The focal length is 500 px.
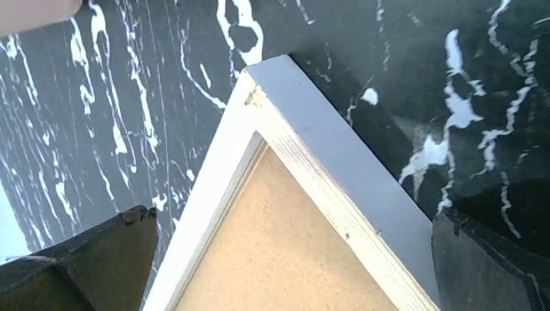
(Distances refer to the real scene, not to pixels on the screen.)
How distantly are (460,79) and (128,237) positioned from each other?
0.095 m

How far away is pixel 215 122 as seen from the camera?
0.228m

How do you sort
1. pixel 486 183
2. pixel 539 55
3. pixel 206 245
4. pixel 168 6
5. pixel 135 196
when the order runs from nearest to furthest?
pixel 539 55 < pixel 486 183 < pixel 168 6 < pixel 206 245 < pixel 135 196

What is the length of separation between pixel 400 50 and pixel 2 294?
11.1cm

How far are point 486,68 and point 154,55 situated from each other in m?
0.171

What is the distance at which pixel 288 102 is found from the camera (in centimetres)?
16.2

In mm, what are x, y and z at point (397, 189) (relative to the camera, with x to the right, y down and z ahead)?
(39, 11, 155)

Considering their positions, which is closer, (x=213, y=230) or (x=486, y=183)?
(x=486, y=183)

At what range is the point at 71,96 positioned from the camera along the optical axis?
1.171 feet

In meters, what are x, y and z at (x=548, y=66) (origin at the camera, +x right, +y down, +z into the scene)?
(0.063, -0.021, 0.110)

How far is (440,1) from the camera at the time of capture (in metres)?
0.124

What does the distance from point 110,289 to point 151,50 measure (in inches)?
6.14

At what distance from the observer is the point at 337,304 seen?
191mm

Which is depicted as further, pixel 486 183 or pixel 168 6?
pixel 168 6

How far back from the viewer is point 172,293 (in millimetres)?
299

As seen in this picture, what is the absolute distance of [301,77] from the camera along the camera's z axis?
170mm

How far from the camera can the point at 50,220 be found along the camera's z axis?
0.547 m

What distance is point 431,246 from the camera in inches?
5.83

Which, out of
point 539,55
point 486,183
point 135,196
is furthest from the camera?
point 135,196

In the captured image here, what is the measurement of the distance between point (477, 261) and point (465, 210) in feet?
0.129

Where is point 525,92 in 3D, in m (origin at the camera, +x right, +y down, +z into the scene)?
(0.061, -0.016, 0.116)

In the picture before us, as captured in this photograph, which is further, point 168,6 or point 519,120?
point 168,6

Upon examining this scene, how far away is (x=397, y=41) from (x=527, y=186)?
53 mm
